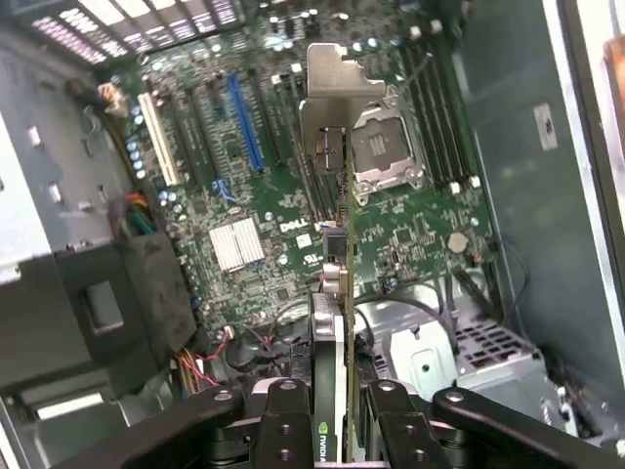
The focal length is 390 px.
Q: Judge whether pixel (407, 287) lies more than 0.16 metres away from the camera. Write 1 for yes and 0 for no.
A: 1
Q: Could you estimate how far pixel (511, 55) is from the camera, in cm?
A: Approx. 27.9 centimetres.
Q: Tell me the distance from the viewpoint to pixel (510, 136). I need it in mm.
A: Approx. 313 millimetres.
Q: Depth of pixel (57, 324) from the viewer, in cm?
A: Approx. 23.3 centimetres.
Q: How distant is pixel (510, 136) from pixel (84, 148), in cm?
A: Approx. 34.6 centimetres.
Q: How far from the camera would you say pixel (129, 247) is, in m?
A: Approx. 0.279 metres.
